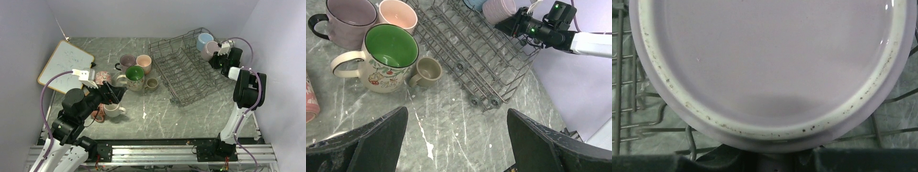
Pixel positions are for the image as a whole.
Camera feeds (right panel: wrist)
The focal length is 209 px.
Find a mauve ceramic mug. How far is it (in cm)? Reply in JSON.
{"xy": [771, 48], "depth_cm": 7.3}
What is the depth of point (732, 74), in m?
0.07
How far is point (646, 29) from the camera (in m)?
0.07
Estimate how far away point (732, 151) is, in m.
0.07
